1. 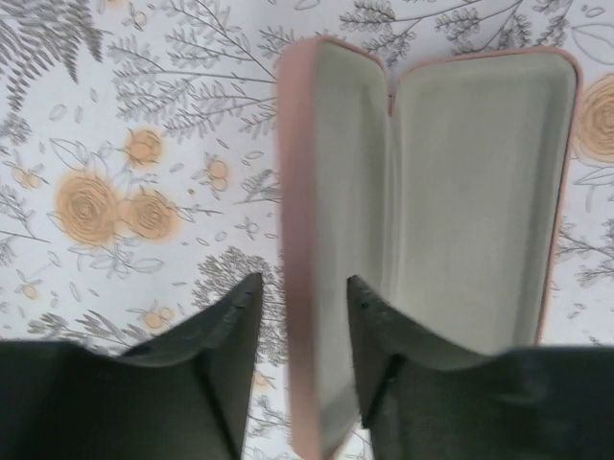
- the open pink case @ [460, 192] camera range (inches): 7.2
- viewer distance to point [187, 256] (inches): 8.6
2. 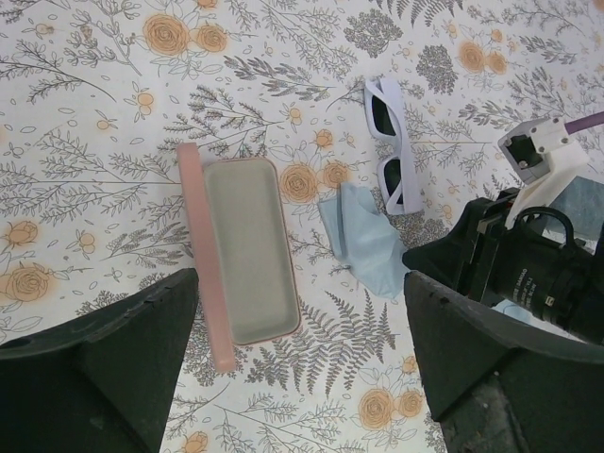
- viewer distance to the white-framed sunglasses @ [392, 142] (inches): 15.8
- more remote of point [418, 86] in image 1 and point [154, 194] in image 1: point [154, 194] in image 1
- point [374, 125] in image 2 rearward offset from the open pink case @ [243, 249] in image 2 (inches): 2.1
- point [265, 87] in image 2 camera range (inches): 14.2
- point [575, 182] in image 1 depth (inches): 6.9
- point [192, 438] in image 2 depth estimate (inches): 12.2
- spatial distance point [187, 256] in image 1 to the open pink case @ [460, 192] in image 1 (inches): 6.1
